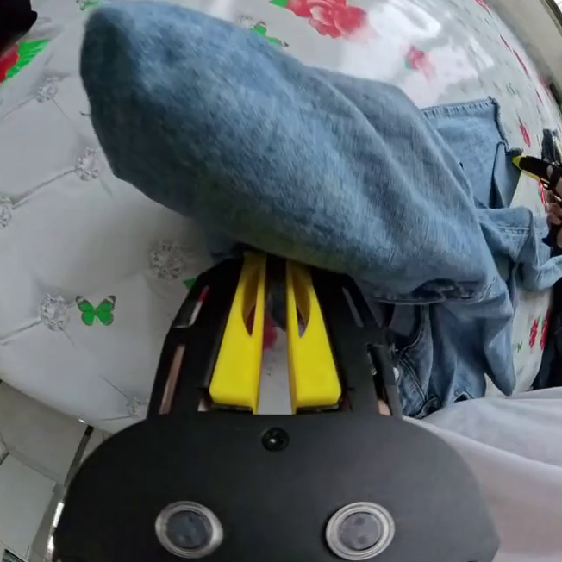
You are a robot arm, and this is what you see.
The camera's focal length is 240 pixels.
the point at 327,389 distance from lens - 67 mm
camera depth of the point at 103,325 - 205 mm
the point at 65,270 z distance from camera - 189 mm
